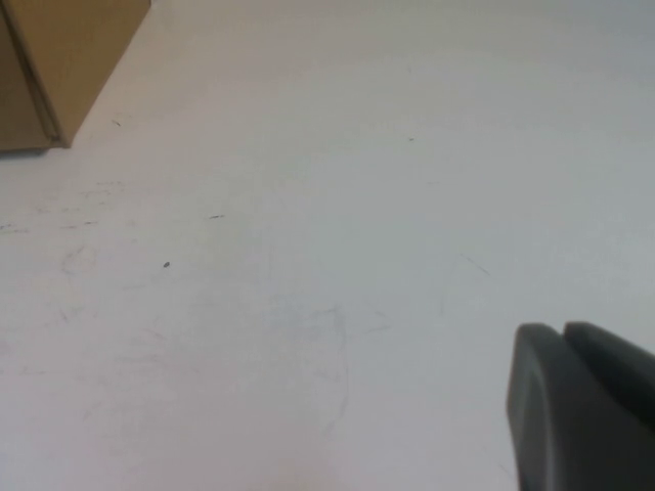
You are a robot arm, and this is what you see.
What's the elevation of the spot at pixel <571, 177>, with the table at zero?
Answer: 0.0 centimetres.
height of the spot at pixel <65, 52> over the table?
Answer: 5.4 centimetres.
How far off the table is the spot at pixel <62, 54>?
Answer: 5.4 centimetres.
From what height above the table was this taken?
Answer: 22.3 centimetres.
